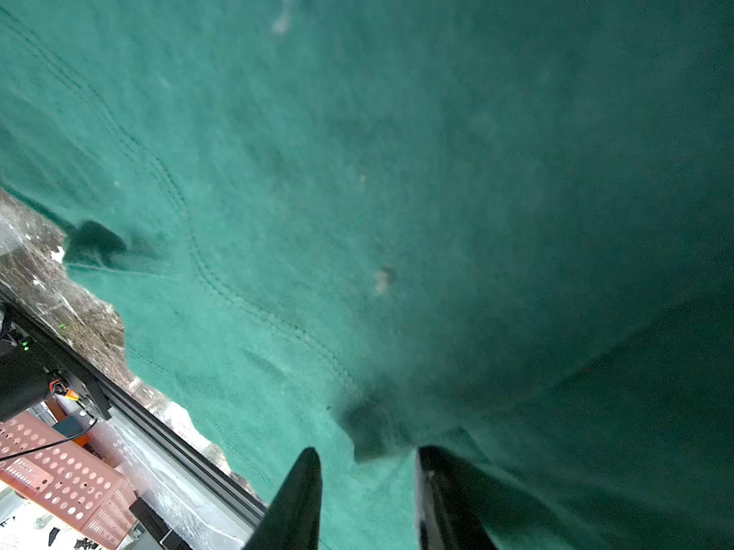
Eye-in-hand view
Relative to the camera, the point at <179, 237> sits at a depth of 93 mm.
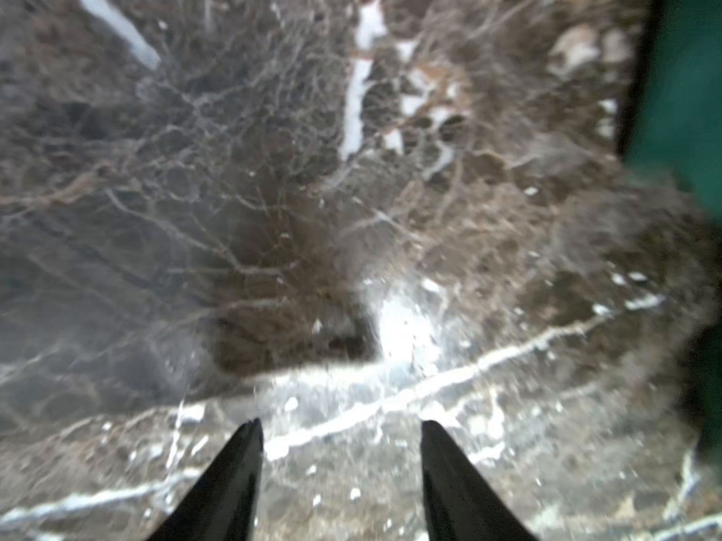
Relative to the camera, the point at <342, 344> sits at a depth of 108 mm.
